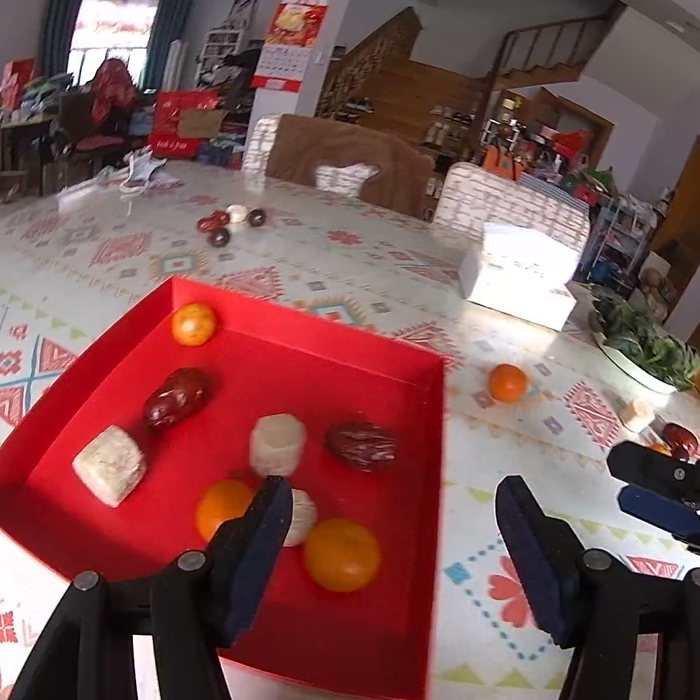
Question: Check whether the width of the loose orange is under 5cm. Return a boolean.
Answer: True

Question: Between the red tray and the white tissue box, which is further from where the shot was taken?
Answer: The white tissue box.

